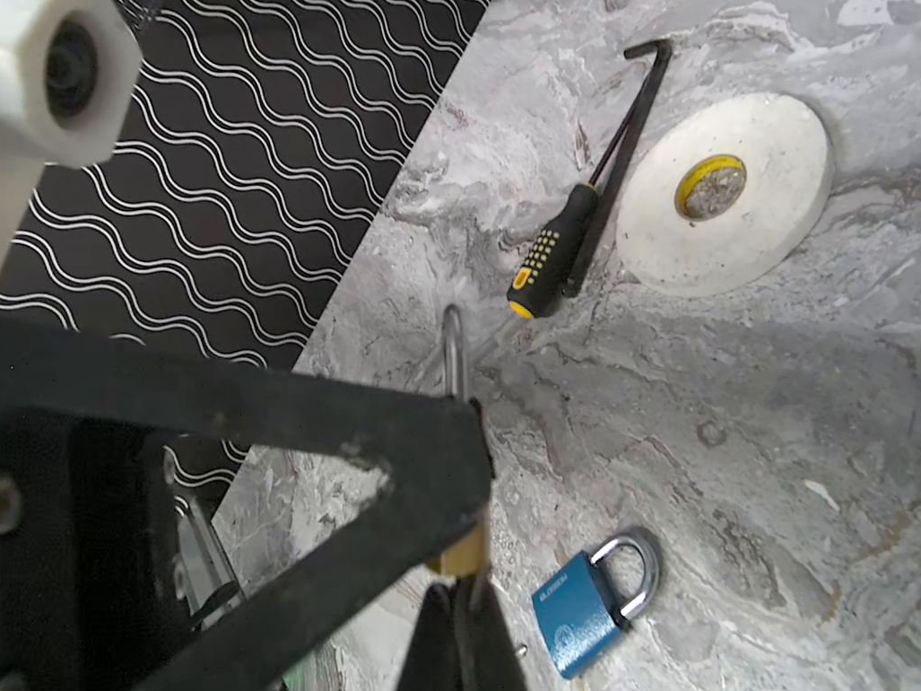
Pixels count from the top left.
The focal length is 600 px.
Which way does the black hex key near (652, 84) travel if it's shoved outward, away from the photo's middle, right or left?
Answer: right
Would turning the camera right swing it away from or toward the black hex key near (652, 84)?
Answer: toward
